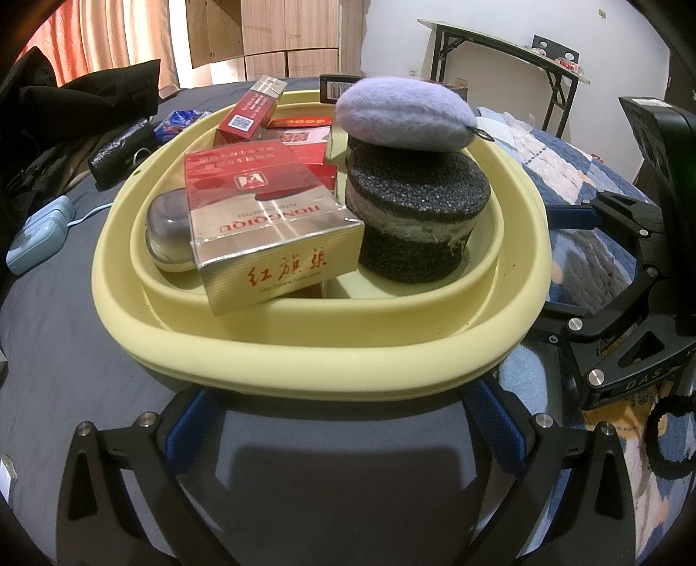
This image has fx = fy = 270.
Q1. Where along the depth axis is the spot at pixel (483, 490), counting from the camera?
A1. 75 millimeters

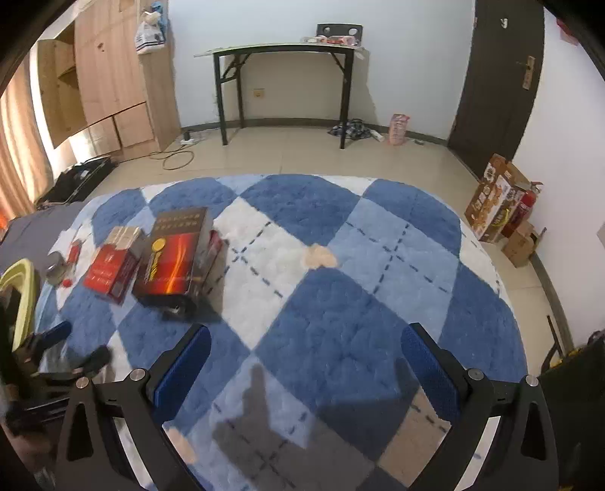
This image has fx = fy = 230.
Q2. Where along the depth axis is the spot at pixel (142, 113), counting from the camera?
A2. 1253 millimeters

